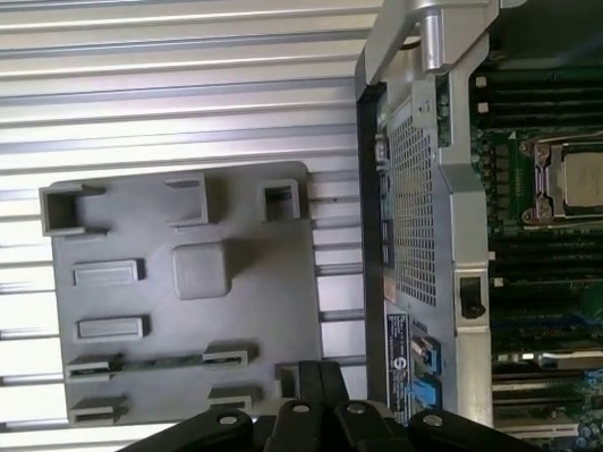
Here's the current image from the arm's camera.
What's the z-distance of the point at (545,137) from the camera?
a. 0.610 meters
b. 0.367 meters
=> b.
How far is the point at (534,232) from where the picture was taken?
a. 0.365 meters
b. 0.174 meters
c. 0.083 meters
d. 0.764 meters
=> a.
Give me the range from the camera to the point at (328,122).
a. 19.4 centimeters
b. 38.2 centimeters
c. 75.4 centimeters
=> b.
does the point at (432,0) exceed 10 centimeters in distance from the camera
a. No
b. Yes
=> b.
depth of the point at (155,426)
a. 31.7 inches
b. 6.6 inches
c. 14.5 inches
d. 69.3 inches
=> c.
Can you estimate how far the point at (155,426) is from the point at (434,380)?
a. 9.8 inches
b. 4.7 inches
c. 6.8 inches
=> a.
